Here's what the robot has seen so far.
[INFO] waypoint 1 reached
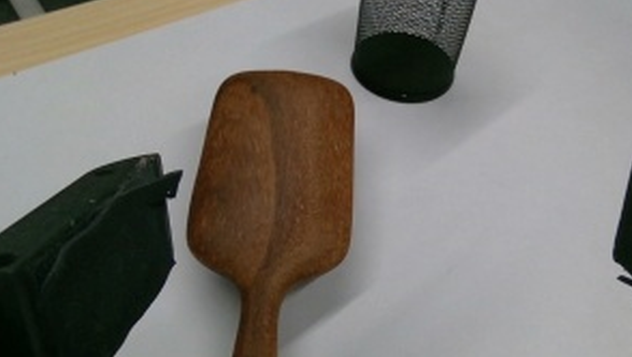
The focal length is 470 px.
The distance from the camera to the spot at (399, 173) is 0.30 m.
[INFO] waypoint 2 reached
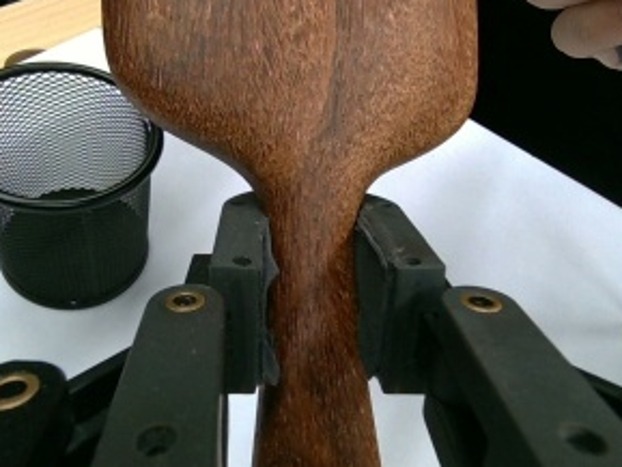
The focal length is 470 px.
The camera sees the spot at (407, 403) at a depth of 0.28 m.
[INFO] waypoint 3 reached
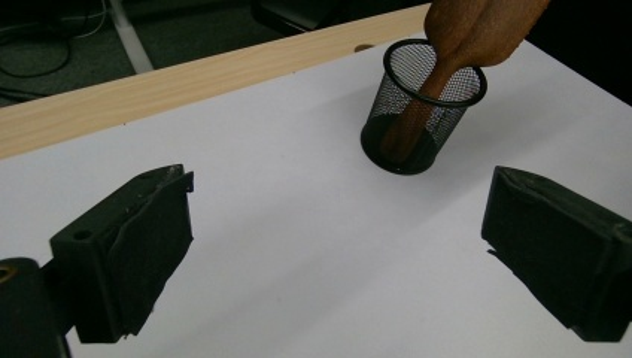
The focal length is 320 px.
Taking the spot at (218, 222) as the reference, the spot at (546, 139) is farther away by 0.11 m.
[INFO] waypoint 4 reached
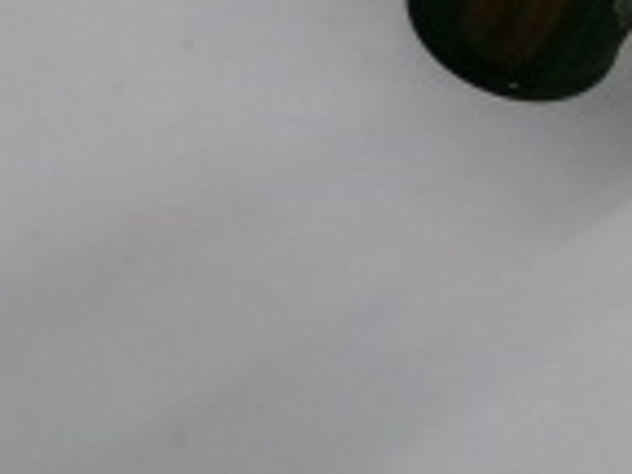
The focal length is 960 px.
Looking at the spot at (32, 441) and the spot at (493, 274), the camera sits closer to the spot at (32, 441).
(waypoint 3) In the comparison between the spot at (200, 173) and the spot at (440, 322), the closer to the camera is the spot at (440, 322).
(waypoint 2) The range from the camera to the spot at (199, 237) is 0.30 m.
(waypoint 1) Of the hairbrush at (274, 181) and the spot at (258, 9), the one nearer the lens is the hairbrush at (274, 181).
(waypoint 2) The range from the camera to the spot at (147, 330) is 0.07 m.
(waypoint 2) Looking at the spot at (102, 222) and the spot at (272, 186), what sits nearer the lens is the spot at (272, 186).
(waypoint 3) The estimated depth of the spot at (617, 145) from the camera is 0.40 m.
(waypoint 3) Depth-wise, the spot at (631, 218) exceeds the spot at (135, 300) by 0.27 m.
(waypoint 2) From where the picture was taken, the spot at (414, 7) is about 0.10 m away.
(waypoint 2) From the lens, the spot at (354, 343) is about 0.09 m away.
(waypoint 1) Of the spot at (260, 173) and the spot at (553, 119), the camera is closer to the spot at (260, 173).
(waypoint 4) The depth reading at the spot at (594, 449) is 0.28 m.
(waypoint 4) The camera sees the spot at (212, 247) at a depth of 0.30 m.
